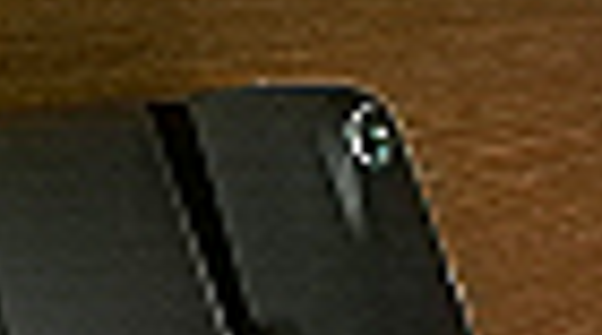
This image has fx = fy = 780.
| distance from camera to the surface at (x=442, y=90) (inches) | 42 |
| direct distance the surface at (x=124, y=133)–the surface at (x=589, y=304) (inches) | 30 |
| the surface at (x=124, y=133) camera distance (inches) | 25 |
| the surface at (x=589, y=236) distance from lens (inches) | 46 |
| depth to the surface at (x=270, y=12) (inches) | 36 |
